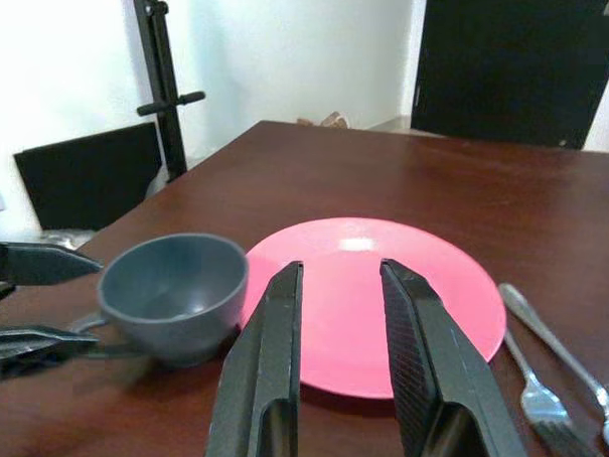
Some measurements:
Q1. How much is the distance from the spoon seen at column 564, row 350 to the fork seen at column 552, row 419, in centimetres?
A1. 6.2 centimetres

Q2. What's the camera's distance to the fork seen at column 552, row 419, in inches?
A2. 9.9 inches

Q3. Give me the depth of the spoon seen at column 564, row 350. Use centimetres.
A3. 29.5 centimetres

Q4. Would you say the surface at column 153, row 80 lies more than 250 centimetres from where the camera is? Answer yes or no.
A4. no

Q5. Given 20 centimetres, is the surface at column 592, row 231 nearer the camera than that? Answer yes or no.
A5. no

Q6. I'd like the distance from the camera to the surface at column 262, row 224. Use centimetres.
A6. 46.1 centimetres

